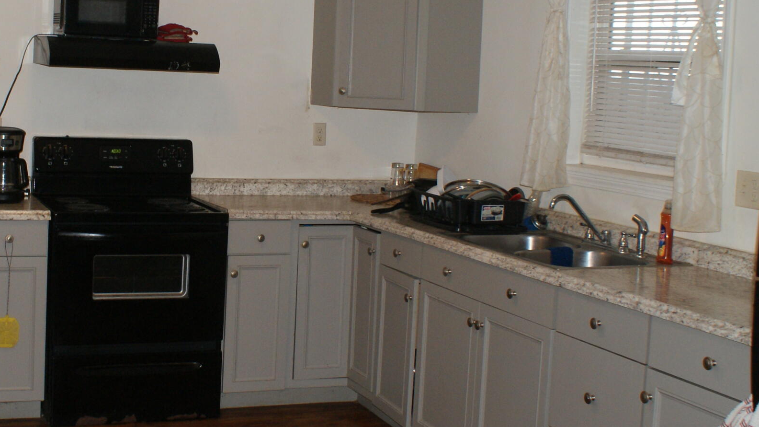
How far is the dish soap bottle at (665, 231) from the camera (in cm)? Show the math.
Endpoints: (666, 200), (664, 263)
True size ≈ 22.2 cm
Apparent size = sqrt((666 - 664)^2 + (263 - 200)^2) = 63 px
Focal length ≈ 1080 px
Depth = focal length * true size / apparent size = 1080 * 22.2 / 63 = 380.6 cm
